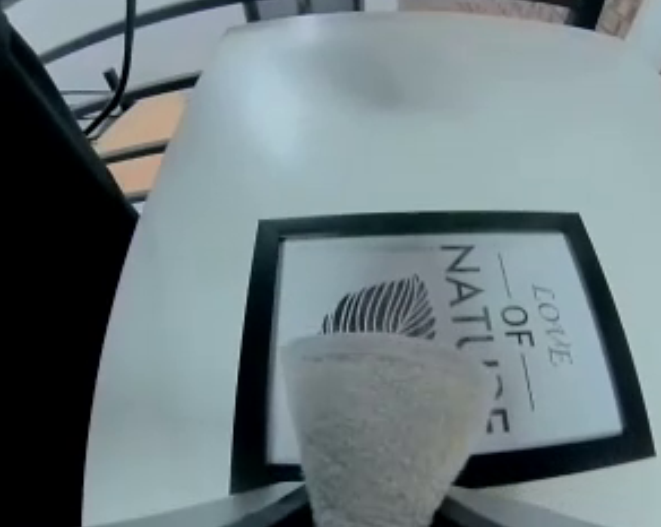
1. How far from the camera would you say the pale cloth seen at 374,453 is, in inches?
3.1
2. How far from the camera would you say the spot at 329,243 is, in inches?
7.8
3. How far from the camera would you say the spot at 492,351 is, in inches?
6.0
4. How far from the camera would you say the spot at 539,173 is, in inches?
8.5
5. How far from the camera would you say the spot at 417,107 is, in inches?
10.5
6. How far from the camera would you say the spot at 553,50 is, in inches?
13.2
